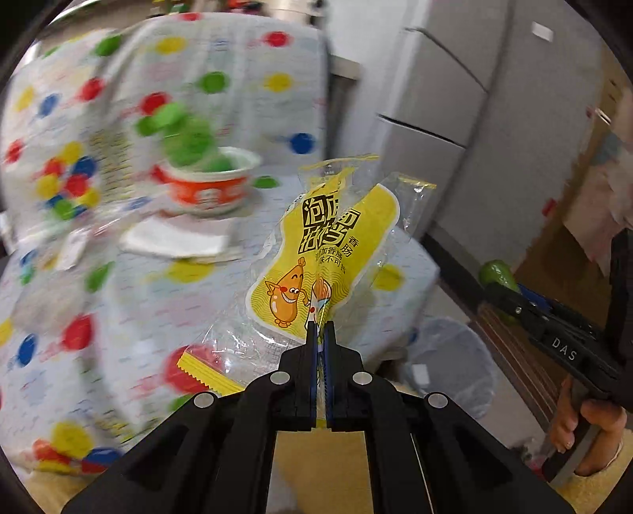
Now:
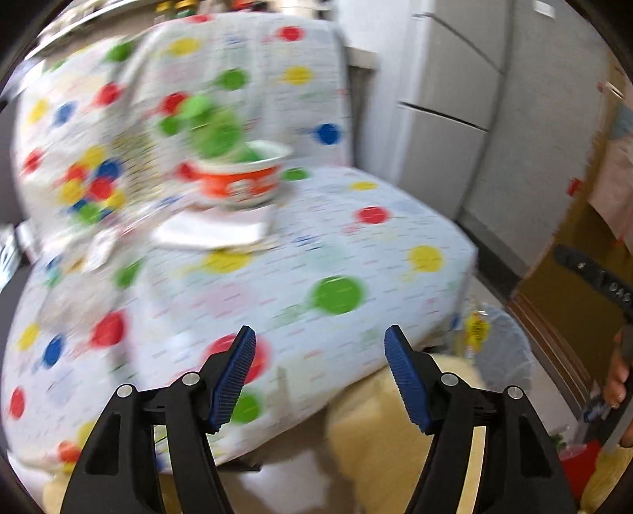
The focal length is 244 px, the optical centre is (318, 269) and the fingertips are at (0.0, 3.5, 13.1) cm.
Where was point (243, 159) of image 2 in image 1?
[212, 168]
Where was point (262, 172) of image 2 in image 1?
[231, 182]
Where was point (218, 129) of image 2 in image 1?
[191, 136]
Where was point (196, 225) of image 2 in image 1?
[163, 233]
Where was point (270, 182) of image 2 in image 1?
[238, 191]
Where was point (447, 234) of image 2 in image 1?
[410, 253]
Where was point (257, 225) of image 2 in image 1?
[220, 237]
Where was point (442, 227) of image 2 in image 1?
[406, 245]
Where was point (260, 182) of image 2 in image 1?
[228, 191]
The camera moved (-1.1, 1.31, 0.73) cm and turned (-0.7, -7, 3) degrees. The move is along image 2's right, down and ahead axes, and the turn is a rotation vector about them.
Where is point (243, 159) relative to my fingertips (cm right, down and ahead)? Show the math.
Same point in image 1: (212, 168)
Lens distortion: large, but it mostly cancels out here
Without the rotation = (212, 168) rotated by (0.7, 7, -3) degrees = (240, 174)
Disparity in y = 174 - 159 = 15 px
Pixels from centre = 174 - 269 = -95 px
Depth = (focal length * move down - pixels from centre * move ahead) / disparity = (244 * 1.31 - (-95) * 0.73) / 15 = (319.64 - (-69.35)) / 15 = 388.99 / 15 = 25.9 cm
Right of the camera ~ -8.9 cm
Down from the camera ~ -13.1 cm
From the fingertips = (right, down, depth) - fingertips = (-8.9, -13.1, 25.9) - (0.0, 3.5, 13.1) = (-8.9, -16.6, 12.8) cm
Between the fingers? no
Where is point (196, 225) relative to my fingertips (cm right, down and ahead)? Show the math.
Same point in image 1: (163, 233)
Lens distortion: large, but it mostly cancels out here
Without the rotation = (163, 233) rotated by (0.7, 7, -3) degrees = (200, 239)
Disparity in y = 239 - 225 = 14 px
Pixels from centre = 239 - 269 = -30 px
Depth = (focal length * move down - pixels from centre * move ahead) / disparity = (244 * 1.31 - (-30) * 0.73) / 14 = (319.64 - (-21.9)) / 14 = 341.54 / 14 = 24.4 cm
Right of the camera ~ -13.5 cm
Down from the camera ~ -4.8 cm
From the fingertips = (right, down, depth) - fingertips = (-13.5, -4.8, 24.4) - (0.0, 3.5, 13.1) = (-13.5, -8.3, 11.3) cm
Between the fingers? no
